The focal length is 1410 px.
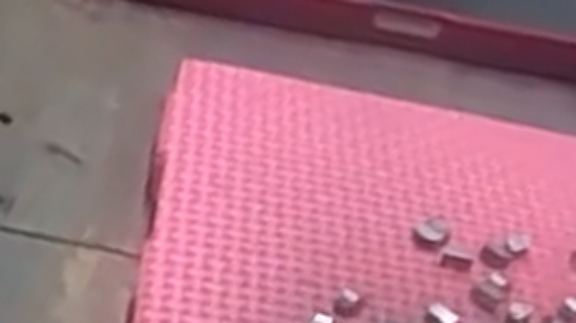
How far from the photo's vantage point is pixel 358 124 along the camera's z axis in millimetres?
336

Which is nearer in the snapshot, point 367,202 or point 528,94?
point 367,202

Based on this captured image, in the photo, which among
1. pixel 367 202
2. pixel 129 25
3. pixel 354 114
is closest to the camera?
pixel 367 202

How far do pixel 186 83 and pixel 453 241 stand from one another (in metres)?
0.08

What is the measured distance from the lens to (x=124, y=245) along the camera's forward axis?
296 millimetres

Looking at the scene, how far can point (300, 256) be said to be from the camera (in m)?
0.28

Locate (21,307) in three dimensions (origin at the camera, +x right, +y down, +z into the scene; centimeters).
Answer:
(-5.2, 2.9, 27.5)

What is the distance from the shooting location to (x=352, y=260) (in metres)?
0.28

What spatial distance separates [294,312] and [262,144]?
5.8 centimetres

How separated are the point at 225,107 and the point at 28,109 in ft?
0.16

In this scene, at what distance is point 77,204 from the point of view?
306 mm

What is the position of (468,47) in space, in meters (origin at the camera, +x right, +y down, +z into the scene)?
(0.051, -0.033, 0.407)

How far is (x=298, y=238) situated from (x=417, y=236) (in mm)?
26

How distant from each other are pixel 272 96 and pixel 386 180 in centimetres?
3.7

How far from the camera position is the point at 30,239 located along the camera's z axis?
0.29 meters

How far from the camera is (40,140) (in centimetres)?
32.5

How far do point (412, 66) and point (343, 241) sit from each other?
12.9cm

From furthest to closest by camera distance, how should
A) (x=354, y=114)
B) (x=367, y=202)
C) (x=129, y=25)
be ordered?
1. (x=129, y=25)
2. (x=354, y=114)
3. (x=367, y=202)

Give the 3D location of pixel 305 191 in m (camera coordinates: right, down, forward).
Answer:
(0.004, 0.006, 0.305)

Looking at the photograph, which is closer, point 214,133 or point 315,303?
point 315,303

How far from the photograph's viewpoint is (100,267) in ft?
0.95

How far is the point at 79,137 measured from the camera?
1.076 feet

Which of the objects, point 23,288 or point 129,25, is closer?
point 23,288
